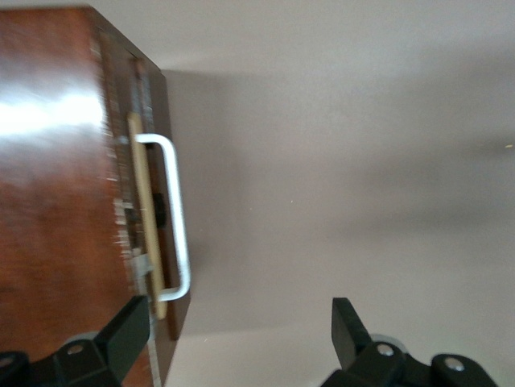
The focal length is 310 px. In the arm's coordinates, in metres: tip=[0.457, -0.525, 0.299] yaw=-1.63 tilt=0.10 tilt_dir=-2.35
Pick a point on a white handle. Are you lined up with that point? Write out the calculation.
White handle: at (169, 294)
Where the gripper would land: (237, 208)
Offset right in the picture ≈ -0.070 m
Offset up in the picture ≈ -0.054 m
Picture right, in the arm's axes = (cos(yaw), sin(yaw)) = (cos(-1.63), sin(-1.63)) = (-0.059, -0.998)
Picture up, in the arm's axes = (-sin(yaw), cos(yaw)) = (0.998, -0.059)
Move = offset right * picture right + offset up * picture up = -0.070 * (-0.059, -0.998) + (-0.054) * (0.998, -0.059) = (-0.050, 0.073) m
Target = tip + move = (0.457, -0.525) + (-0.050, 0.073) = (0.407, -0.452) m
Length of the move = sqrt((-0.050)^2 + 0.073^2) = 0.088 m
Lined up (within 0.02 m)? 0.088 >= 0.02, so no
